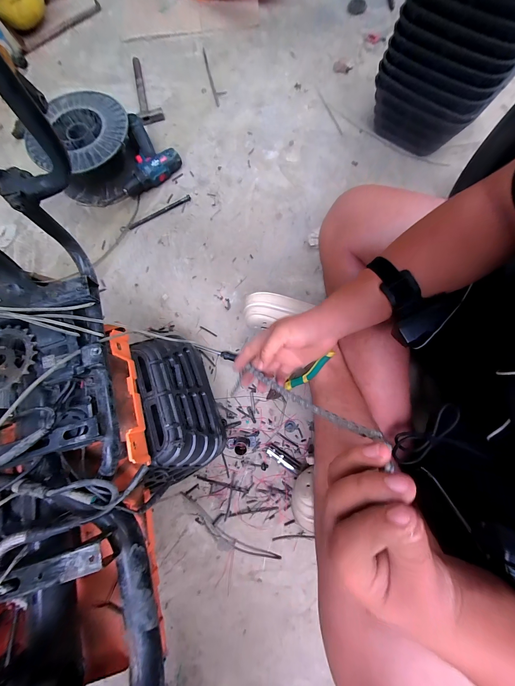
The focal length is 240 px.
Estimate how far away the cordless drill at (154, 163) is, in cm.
68.0
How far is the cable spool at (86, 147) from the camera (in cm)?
66.1
